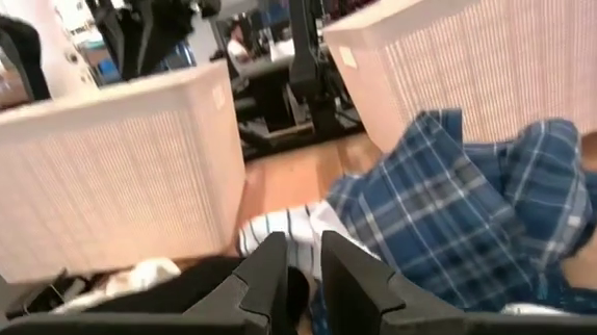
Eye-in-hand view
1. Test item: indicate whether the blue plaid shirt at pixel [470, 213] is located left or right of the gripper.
Right.
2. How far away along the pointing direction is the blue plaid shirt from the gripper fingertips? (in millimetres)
110 mm.
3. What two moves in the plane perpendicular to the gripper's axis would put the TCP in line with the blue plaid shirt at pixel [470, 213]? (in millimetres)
Right by 126 mm, down by 40 mm.
